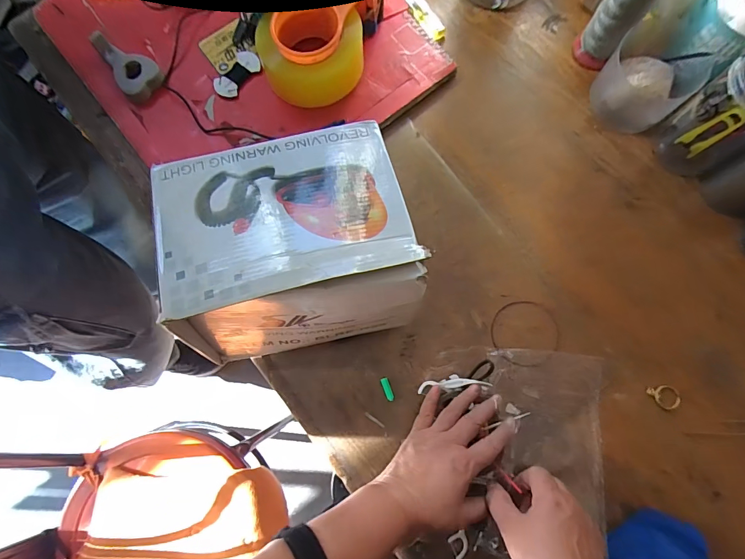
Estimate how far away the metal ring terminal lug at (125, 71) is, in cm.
50.2
